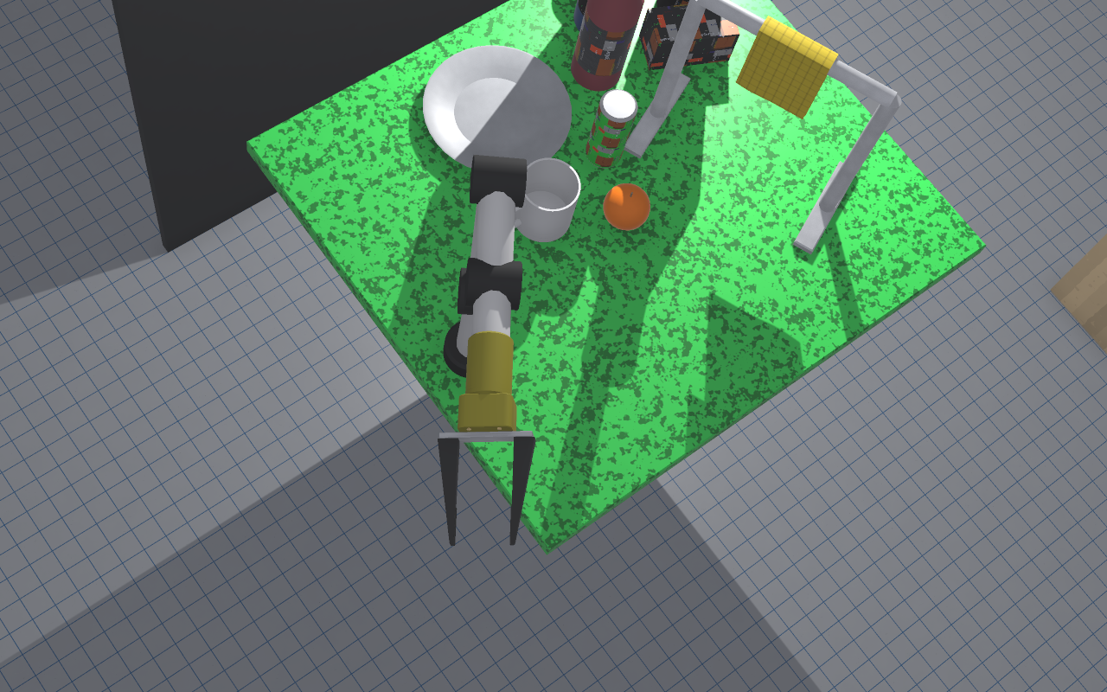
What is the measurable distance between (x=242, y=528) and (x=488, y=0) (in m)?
1.141

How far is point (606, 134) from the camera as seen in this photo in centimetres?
213.2

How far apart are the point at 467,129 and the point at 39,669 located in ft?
4.248

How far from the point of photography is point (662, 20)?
224.9cm

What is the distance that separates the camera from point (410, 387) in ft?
9.948

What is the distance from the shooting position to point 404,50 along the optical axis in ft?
9.873

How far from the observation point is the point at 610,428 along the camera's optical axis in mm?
2059

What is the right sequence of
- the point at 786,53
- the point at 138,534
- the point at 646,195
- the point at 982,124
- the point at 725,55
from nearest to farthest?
the point at 786,53 < the point at 646,195 < the point at 725,55 < the point at 138,534 < the point at 982,124

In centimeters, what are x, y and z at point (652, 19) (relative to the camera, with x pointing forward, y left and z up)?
(224.7, -14.5, 47.8)

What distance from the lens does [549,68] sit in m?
2.249

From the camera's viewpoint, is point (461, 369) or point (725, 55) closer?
point (461, 369)

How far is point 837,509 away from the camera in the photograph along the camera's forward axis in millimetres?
3055

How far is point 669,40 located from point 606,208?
286 millimetres

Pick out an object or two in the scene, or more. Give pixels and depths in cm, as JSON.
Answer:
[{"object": "box", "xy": [705, 46], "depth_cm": 226.7}, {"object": "mug", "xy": [547, 200], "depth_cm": 217.9}]

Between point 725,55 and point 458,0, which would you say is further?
point 458,0

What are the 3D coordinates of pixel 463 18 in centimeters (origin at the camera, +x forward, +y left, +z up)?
(305.8, 17.8, 65.2)

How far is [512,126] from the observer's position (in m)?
2.219

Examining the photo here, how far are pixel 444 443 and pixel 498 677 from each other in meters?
1.232
